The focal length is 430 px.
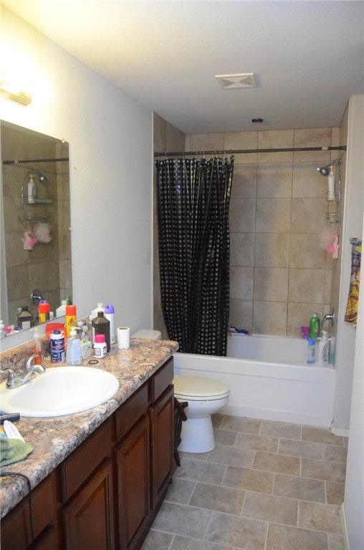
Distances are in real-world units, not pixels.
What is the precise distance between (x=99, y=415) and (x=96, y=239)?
4.16 ft

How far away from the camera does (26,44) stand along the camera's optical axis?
5.92ft

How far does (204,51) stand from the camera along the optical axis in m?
2.06

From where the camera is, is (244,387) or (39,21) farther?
(244,387)

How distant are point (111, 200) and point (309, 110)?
5.38 feet

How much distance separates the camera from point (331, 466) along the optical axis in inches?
102

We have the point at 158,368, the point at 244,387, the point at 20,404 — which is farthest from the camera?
the point at 244,387

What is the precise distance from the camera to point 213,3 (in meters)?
1.62

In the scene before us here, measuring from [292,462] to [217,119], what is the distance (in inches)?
101

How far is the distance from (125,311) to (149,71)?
1490mm

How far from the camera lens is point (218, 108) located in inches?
121

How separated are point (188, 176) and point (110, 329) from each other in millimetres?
1584

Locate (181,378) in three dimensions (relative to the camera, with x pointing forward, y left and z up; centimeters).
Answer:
(290, 0, -70)

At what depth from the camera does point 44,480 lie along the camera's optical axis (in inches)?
46.1

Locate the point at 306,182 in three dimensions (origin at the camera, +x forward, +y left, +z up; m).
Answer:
(3.86, -1.12, 0.83)

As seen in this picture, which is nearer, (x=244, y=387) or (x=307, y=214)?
(x=244, y=387)

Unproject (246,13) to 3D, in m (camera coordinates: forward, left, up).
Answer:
(1.68, -0.25, 1.03)

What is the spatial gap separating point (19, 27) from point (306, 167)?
2745 mm

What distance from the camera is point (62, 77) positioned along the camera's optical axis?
2.07 metres

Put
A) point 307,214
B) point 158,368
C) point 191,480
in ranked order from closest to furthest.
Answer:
point 158,368 → point 191,480 → point 307,214

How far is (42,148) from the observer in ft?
6.40

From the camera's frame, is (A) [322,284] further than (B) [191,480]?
Yes

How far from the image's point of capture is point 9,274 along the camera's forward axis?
5.83 ft
